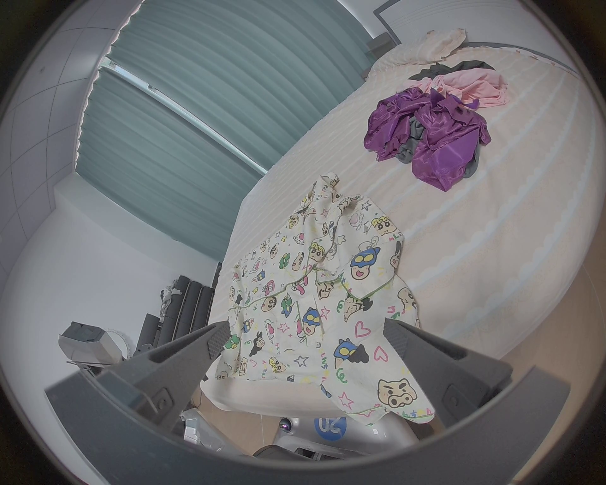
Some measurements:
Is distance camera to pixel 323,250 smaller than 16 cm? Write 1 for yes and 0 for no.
0
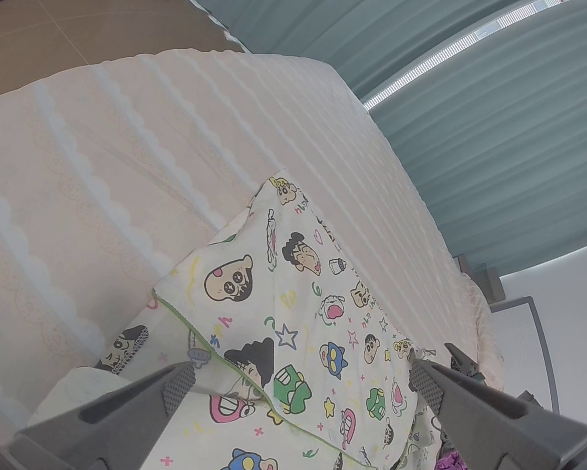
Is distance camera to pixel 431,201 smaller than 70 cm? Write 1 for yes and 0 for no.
0
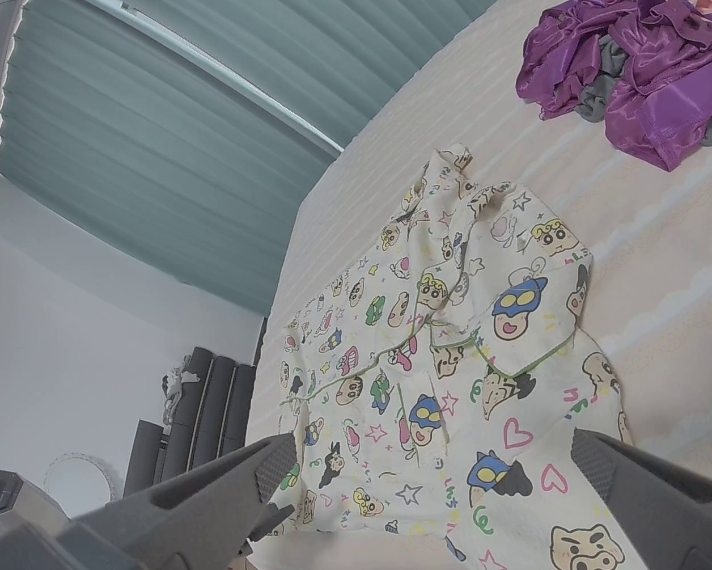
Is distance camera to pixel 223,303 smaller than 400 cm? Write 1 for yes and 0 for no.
1
